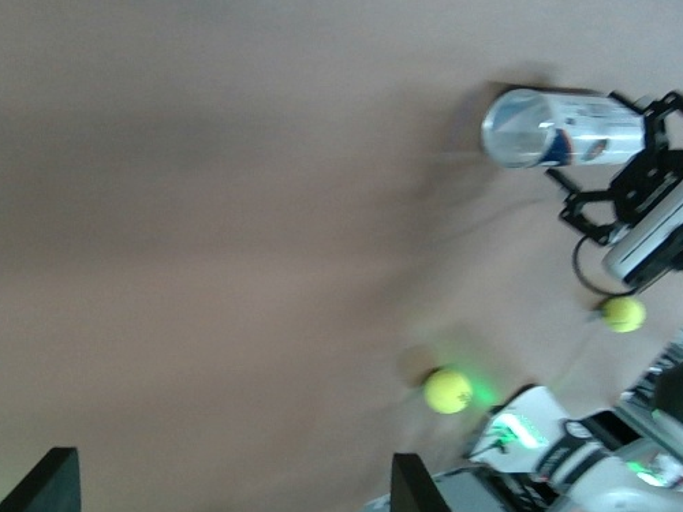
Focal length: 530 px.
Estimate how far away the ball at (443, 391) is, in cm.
83.4
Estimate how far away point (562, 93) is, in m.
0.581
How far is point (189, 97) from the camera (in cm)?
37.6
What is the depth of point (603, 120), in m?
0.545
